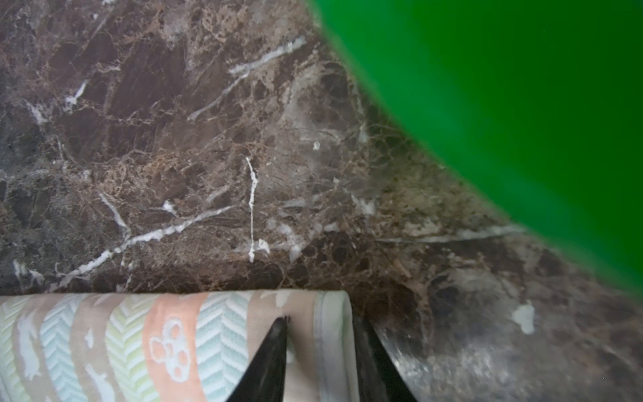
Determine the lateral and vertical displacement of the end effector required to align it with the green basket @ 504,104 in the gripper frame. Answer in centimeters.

The in-plane displacement from the gripper axis to the green basket @ 504,104 amounts to 7.7 cm right and 7.9 cm up.

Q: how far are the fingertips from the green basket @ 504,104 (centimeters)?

The fingertips are 11.6 cm from the green basket @ 504,104.

